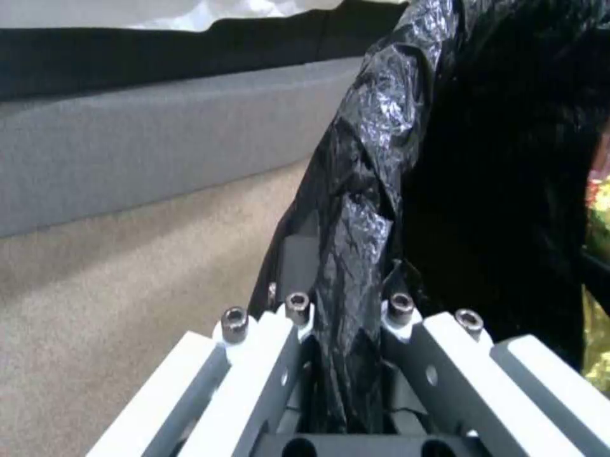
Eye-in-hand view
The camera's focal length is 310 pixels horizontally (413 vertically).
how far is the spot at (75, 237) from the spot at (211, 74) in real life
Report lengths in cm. 27.0 centimetres
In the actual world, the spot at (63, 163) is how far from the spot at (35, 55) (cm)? 10.6 centimetres
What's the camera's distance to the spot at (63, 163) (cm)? 37.2 centimetres
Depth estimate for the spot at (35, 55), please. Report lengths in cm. 29.7 centimetres
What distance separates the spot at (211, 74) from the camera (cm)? 45.5 centimetres
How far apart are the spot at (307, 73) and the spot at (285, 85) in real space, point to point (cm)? 7.1 centimetres
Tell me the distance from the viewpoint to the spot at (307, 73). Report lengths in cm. 61.2 centimetres
